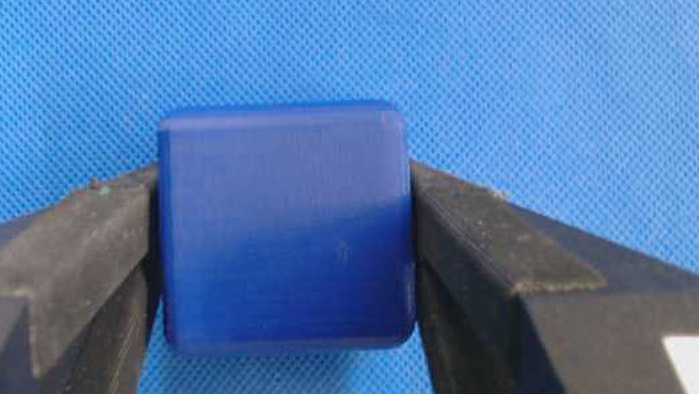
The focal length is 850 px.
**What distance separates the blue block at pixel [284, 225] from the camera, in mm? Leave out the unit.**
138

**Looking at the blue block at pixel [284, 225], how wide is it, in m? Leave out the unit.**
0.041

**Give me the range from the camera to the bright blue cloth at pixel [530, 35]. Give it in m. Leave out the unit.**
0.181

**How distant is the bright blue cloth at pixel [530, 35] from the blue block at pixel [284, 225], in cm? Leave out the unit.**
7.7

